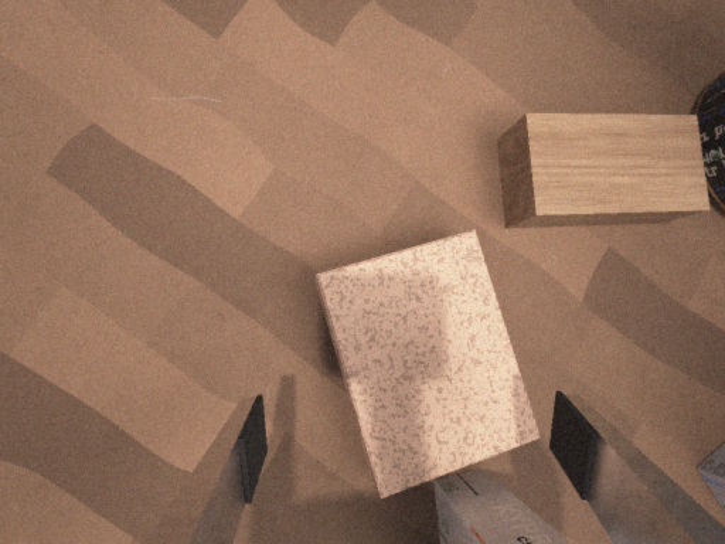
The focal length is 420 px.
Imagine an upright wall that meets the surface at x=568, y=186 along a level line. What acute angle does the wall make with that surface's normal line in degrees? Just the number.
0
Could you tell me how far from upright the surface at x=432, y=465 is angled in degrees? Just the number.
90
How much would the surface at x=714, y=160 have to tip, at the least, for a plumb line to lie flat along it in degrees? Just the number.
0
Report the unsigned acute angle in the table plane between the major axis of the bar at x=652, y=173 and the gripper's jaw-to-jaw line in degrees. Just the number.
3
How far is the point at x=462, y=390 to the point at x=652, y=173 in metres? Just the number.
0.099
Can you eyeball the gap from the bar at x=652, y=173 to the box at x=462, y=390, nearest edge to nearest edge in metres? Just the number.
0.020
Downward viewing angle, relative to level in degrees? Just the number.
80
